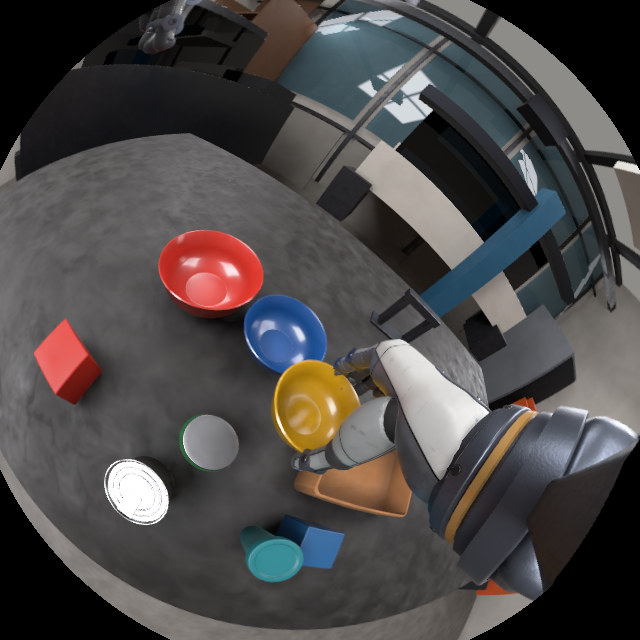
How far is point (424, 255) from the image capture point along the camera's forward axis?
9.415 ft

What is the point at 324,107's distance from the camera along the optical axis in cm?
195.5

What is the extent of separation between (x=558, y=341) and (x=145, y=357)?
4.049m

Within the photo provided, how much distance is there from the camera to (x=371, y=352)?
0.479 ft

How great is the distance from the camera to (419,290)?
327.7cm

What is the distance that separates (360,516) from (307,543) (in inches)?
5.42

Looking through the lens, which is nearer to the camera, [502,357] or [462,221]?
[462,221]

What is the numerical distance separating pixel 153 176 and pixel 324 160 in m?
2.979

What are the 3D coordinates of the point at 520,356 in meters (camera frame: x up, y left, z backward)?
(-0.585, -3.214, -2.301)

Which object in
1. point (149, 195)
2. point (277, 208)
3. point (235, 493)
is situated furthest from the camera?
point (277, 208)

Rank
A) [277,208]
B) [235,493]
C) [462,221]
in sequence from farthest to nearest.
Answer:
[462,221] → [277,208] → [235,493]

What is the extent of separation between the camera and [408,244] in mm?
2864

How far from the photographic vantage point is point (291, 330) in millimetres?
330

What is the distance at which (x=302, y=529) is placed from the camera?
14.1 centimetres

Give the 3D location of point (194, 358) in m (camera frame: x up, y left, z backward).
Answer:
(-0.049, 0.158, -0.234)

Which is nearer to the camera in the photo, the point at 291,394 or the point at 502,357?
the point at 291,394

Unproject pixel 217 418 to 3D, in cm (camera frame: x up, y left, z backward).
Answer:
(-8.1, 8.4, -14.8)

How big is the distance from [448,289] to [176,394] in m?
1.795

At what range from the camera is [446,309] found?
5.240 ft

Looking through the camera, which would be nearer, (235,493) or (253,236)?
(235,493)

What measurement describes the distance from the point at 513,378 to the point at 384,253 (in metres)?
2.899

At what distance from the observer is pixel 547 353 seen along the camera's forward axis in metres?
1.823

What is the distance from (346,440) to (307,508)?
210 mm
